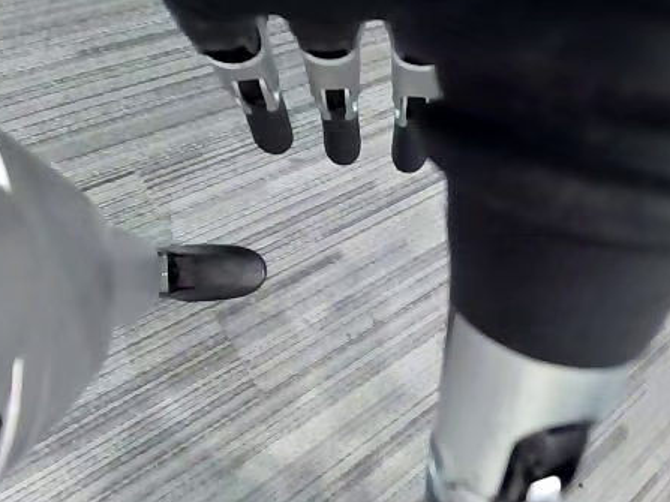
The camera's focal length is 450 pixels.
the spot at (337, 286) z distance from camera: 59 cm
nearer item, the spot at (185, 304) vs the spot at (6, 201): The spot at (6, 201)
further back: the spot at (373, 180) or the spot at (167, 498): The spot at (373, 180)
